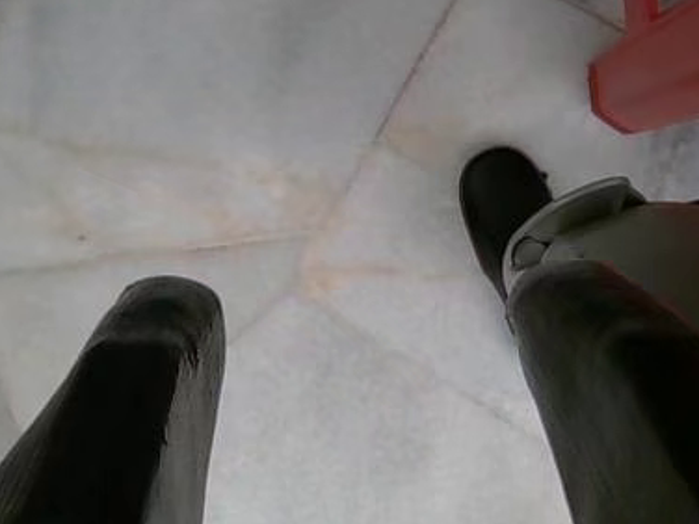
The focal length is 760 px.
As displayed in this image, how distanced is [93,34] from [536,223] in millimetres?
438

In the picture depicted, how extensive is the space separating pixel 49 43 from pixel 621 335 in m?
0.67

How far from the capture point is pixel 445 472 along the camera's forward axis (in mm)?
676

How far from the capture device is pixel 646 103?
0.52 m

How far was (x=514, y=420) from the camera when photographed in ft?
2.16

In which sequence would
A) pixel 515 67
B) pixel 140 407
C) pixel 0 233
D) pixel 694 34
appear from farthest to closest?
pixel 0 233, pixel 515 67, pixel 694 34, pixel 140 407

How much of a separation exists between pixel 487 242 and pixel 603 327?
51.8 centimetres

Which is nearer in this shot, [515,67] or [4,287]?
[515,67]

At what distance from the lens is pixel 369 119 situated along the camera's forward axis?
629 millimetres

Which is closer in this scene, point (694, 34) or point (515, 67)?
point (694, 34)

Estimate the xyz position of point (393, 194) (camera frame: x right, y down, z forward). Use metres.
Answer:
(0.036, -0.057, 0.638)

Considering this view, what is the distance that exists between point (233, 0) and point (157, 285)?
578mm

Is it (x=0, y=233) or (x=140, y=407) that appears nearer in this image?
(x=140, y=407)

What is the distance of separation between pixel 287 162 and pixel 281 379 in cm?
19.4

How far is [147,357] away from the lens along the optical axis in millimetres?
73

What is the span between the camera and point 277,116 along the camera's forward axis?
63.7cm

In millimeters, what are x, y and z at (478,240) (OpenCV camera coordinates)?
(102, -17, 607)

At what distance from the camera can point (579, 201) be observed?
1.252ft

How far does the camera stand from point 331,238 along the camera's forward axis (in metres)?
0.65

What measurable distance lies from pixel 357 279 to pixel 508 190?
15.0 cm

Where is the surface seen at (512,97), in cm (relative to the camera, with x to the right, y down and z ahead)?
(13.0, -13.2, 61.4)

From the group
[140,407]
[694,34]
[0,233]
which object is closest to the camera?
[140,407]

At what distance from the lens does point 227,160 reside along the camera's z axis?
0.65 metres
